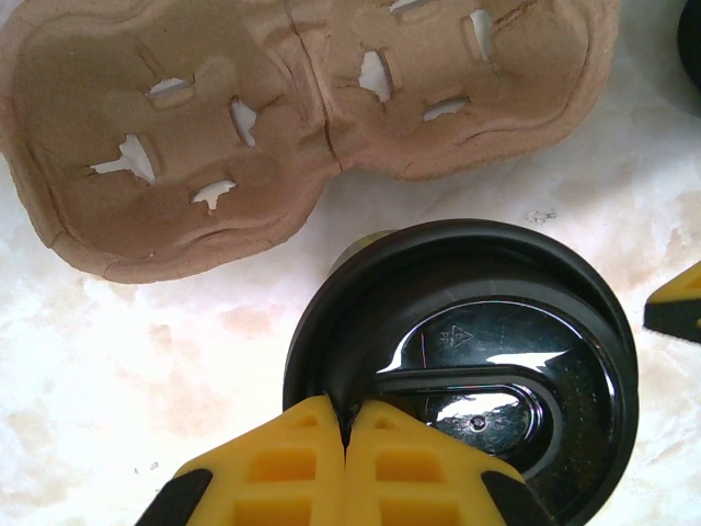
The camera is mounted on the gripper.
Operator: Distance of the round black plastic lid at x=471, y=363 from the lens?
[a] 97 millimeters [b] 152 millimeters [c] 63 millimeters
Robot: [a]
Operator: Could you estimate how far the spot at pixel x=561, y=98 is from the camera?
[a] 156 millimeters [b] 236 millimeters
Robot: [a]
Operator: i need the depth for the brown moulded-pulp carrier at x=308, y=110
[a] 433 millimeters [b] 261 millimeters [c] 157 millimeters
Robot: [c]
Operator: what is distance between the brown moulded-pulp carrier at x=308, y=110 and the round black plastic lid at x=471, y=363
[a] 107 millimeters [b] 189 millimeters
Robot: [a]
Operator: distance camera the spot at pixel x=262, y=250
[a] 157 millimeters [b] 228 millimeters [c] 331 millimeters [d] 480 millimeters
Robot: [a]
Operator: The spot at pixel x=170, y=486 vs the spot at pixel x=365, y=377: is the first one nearer the camera?
[a] No [b] Yes
Robot: [b]
Operator: Need to know the nearer one: the spot at pixel x=433, y=353 or the spot at pixel x=560, y=227.
[a] the spot at pixel x=433, y=353 [b] the spot at pixel x=560, y=227
Robot: [a]
Operator: Depth of the spot at pixel x=359, y=400 from the viewer?
[a] 140 millimeters [b] 88 millimeters
Robot: [b]
